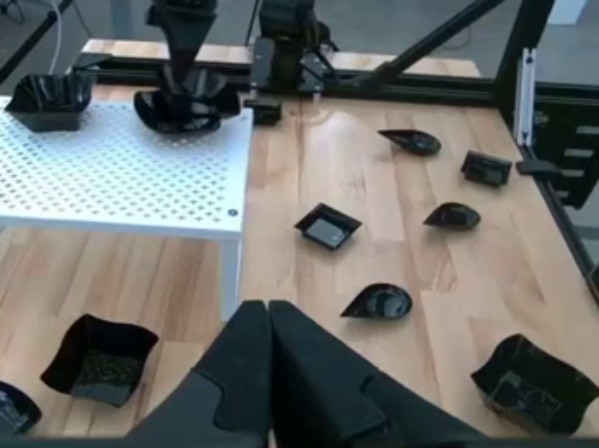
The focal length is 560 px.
<question>Suppose the robot wants the glossy black polygonal mini plate at column 97, row 365 dead centre in its view. Should it rotate the camera right or left?</question>
<answer>left</answer>
<question>Suppose the glossy black polygonal mini plate at column 97, row 365 and a cup placed at the exact middle of the image trade positions. Which way does the glossy black polygonal mini plate at column 97, row 365 travel, left or right?</question>
<answer>right</answer>
